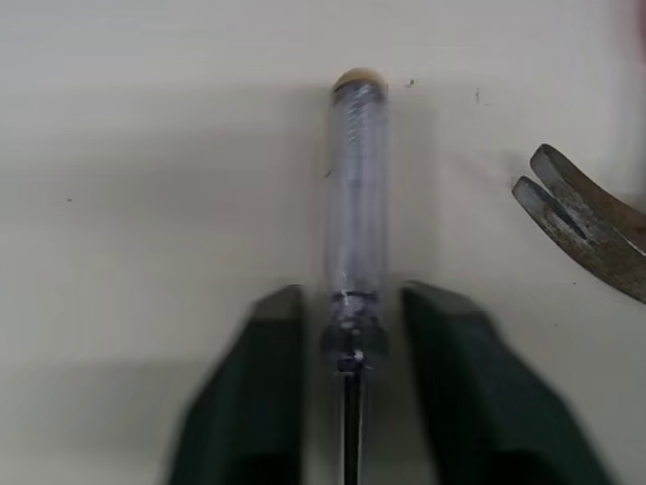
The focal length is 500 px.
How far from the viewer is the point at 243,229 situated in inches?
4.17

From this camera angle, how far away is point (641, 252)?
8.9cm

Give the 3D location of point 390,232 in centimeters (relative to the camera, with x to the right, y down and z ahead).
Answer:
(1.4, -0.2, 10.6)

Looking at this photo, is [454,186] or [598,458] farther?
[454,186]

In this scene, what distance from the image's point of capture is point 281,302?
8.7 centimetres

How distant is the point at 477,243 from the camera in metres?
0.105

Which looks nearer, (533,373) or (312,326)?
(533,373)

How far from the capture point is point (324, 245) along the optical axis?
9.8cm

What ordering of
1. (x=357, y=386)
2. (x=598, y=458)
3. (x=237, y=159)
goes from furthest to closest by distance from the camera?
(x=237, y=159)
(x=357, y=386)
(x=598, y=458)

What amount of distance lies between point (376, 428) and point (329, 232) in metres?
0.038

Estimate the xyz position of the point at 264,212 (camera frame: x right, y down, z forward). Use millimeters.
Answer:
(-12, -6, 107)

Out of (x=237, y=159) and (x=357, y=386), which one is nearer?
(x=357, y=386)

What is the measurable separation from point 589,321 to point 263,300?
0.065 metres

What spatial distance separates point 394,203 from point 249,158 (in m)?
0.033

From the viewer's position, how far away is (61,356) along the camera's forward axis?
9.5cm

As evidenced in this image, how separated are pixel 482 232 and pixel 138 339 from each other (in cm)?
7.3

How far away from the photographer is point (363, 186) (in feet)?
0.314

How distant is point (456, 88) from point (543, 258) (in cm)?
4.3

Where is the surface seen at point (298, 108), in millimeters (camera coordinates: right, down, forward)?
(-5, -30, 113)

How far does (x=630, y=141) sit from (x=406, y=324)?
0.215 ft

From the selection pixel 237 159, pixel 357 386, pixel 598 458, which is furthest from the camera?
pixel 237 159

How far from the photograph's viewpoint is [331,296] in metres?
0.093

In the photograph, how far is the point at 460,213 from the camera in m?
0.107
